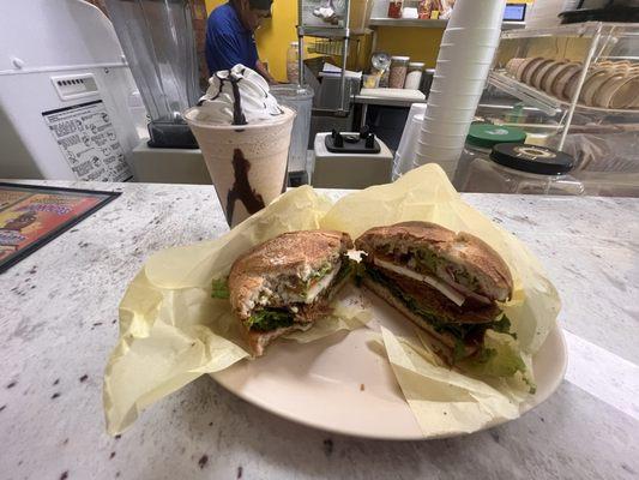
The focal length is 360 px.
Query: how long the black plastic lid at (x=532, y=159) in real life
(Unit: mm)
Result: 106
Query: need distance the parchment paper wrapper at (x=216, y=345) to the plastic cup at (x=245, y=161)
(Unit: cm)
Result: 16.0
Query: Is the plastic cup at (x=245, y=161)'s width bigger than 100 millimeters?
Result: no
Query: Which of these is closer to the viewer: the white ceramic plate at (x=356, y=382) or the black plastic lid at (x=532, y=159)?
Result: white ceramic plate
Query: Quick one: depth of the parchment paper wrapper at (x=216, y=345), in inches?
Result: 10.0
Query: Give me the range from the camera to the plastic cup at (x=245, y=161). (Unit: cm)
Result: 32.4
